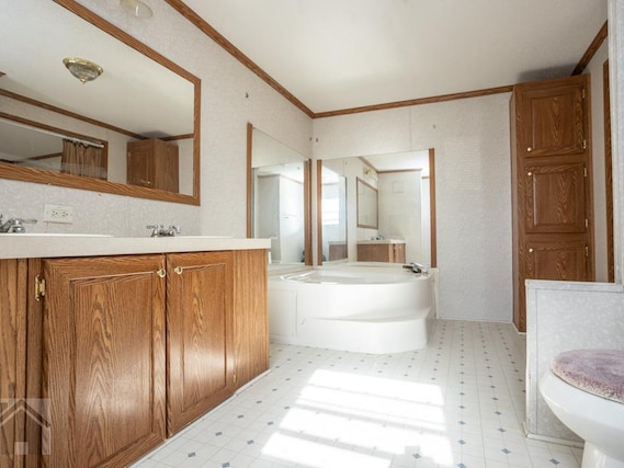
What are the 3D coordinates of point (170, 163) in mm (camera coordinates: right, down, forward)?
(-895, -445, 2145)

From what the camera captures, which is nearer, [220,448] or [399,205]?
[220,448]

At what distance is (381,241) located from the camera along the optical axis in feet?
13.6

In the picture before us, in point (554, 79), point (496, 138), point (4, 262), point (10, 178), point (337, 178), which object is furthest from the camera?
point (337, 178)

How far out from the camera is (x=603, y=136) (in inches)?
100

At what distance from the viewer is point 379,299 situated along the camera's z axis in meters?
2.68

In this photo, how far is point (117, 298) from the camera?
120 cm

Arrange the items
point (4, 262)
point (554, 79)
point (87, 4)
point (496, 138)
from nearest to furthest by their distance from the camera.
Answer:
1. point (4, 262)
2. point (87, 4)
3. point (554, 79)
4. point (496, 138)

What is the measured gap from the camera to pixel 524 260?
119 inches

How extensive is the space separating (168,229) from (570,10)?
3.10m

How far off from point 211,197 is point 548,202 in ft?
9.65

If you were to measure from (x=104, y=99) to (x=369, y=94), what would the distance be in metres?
2.70

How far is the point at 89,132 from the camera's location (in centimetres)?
170

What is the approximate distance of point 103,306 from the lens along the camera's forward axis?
115 centimetres

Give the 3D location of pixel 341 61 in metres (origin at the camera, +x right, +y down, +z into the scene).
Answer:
(0.27, -1.55, 2.99)

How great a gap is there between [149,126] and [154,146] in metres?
0.11

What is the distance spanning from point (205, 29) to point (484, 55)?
7.60 ft

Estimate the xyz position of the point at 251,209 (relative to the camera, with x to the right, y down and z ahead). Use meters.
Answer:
(-0.53, -0.21, 2.97)

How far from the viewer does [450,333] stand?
3.07m

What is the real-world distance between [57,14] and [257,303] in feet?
5.70

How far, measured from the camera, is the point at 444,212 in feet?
12.2

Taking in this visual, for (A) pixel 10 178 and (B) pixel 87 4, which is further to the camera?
(B) pixel 87 4
